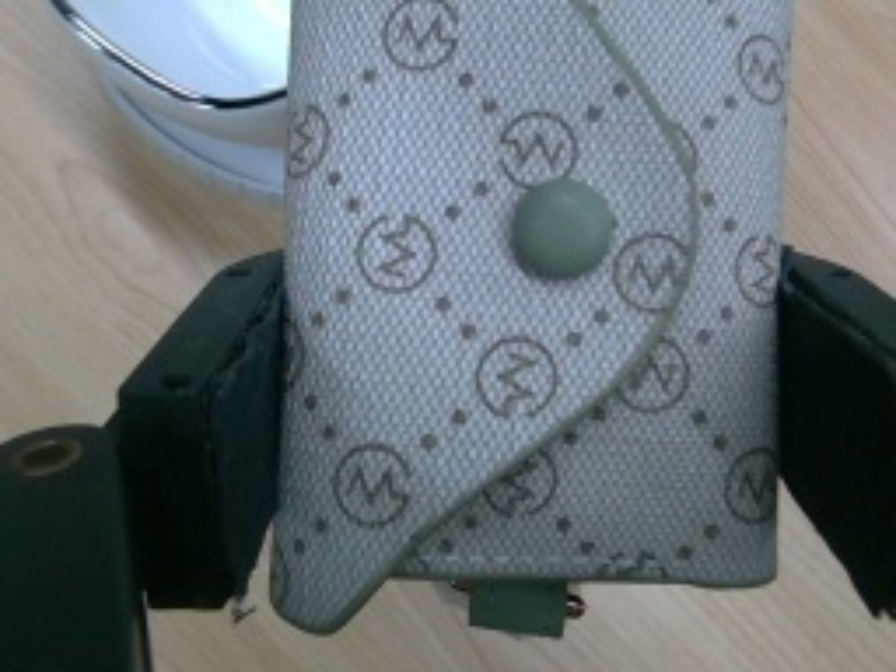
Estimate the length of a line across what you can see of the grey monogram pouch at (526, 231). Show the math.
Real size ≈ 5.4 cm
Endpoints: (289, 223), (778, 240)
Size in the image = √((778 - 289)² + (240 - 223)²) = 489 px
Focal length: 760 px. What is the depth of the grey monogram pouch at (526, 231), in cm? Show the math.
Depth = focal length · real size / size in the image = 760 · 5.4 / 489 = 8.4 cm
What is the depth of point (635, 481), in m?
0.082
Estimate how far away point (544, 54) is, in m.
0.081
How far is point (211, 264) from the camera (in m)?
0.238
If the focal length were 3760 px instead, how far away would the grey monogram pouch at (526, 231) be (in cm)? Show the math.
Depth = focal length · real size / size in the image = 3760 · 5.4 / 489 = 41.5 cm
